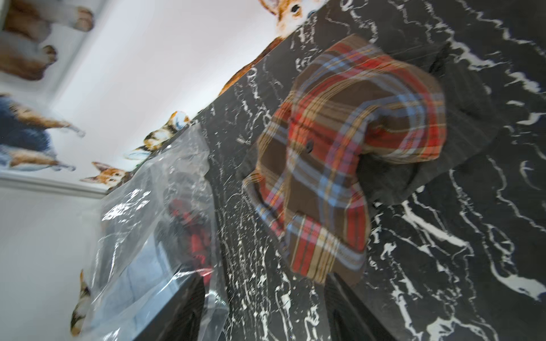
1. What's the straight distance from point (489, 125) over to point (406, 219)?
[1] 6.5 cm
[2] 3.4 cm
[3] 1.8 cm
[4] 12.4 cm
4
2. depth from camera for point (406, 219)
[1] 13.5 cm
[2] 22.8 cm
2
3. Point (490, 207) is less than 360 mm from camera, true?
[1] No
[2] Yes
2
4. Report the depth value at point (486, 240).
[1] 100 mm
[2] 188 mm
2
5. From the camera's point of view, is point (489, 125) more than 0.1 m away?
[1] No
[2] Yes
2
